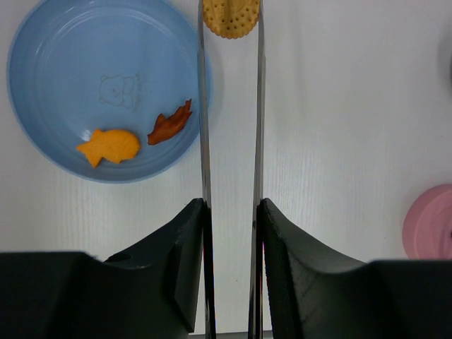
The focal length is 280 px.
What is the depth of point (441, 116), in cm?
34.4
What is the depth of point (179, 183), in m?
0.318
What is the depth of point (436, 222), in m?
0.342
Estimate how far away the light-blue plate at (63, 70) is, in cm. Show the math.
Actual span ≈ 18.5 cm
Edge pixels: (8, 91), (198, 91)
Span in pixels = 198 − 8 = 190 px
Distance = focal length × actual span / span in pixels = 280 × 18.5 / 190 = 27.3 cm
